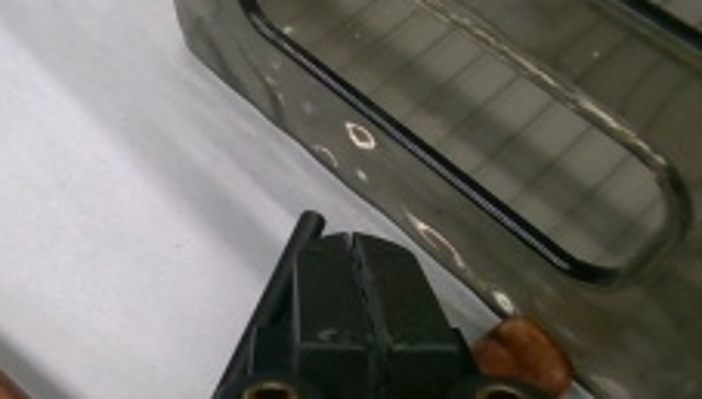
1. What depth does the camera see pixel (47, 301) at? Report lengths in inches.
5.3
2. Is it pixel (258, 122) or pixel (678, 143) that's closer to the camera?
pixel (678, 143)
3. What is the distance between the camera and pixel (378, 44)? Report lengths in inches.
6.6
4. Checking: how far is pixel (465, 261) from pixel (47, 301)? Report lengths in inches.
3.3
